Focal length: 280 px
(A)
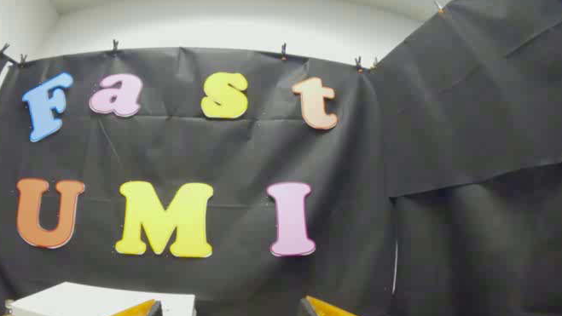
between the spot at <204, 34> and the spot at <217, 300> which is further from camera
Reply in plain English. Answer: Comparing how far the spot at <204, 34> and the spot at <217, 300> are from the camera, the farther is the spot at <204, 34>.
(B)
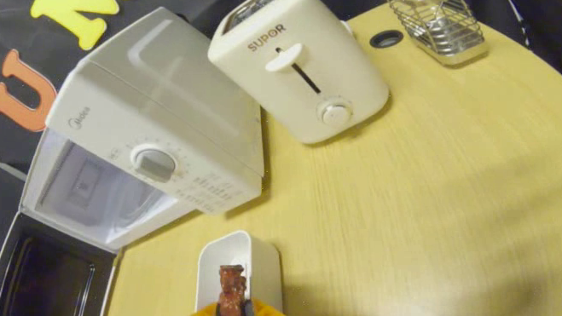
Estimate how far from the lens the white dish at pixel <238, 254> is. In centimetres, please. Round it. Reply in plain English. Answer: The z-distance from the camera to the white dish at pixel <238, 254> is 25 cm.
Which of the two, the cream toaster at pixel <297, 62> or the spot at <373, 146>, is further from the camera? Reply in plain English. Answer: Of the cream toaster at pixel <297, 62> and the spot at <373, 146>, the one sitting further away is the spot at <373, 146>.
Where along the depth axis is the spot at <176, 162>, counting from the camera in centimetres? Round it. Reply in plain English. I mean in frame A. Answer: The spot at <176, 162> appears at a camera distance of 98 cm.
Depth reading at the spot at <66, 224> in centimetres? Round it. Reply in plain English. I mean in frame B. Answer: Along the camera's viewing axis, the spot at <66, 224> is 39 cm out.
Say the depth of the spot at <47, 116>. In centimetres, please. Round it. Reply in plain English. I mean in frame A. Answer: Relative to the camera, the spot at <47, 116> sits at a depth of 82 cm.
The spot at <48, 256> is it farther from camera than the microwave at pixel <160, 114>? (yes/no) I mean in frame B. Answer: Yes.
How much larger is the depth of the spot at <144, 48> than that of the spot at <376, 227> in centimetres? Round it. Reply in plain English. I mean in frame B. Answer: How much farther the spot at <144, 48> is than the spot at <376, 227> from the camera: 4 cm.
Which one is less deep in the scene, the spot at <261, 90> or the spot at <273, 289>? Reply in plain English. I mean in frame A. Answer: Of the spot at <273, 289> and the spot at <261, 90>, the one nearer the lens is the spot at <273, 289>.
